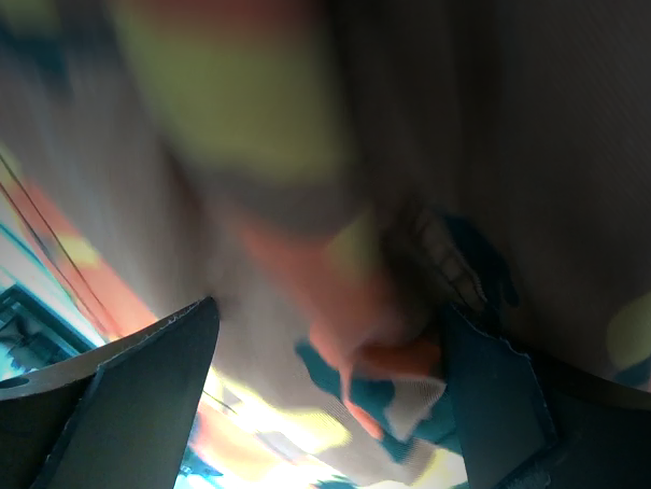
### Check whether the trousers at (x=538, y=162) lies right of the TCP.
yes

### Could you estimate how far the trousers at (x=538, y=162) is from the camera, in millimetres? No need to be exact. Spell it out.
eighty-four millimetres

